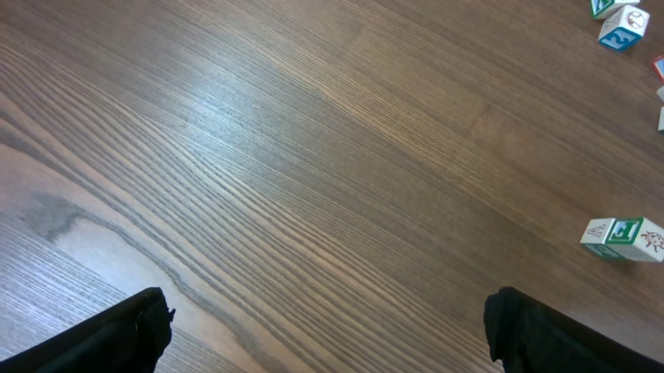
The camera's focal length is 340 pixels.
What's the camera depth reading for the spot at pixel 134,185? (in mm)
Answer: ~333 millimetres.
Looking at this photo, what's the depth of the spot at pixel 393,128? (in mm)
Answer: ~362 millimetres.
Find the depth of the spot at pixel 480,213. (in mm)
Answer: ~353 millimetres.
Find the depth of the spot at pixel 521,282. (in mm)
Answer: ~344 millimetres.
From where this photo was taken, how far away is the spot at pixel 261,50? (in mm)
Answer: ~367 millimetres.
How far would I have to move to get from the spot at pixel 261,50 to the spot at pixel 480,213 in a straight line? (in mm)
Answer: ~294 millimetres.
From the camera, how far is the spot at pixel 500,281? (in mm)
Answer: ~343 millimetres.
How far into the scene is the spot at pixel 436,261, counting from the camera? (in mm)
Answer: ~342 millimetres.
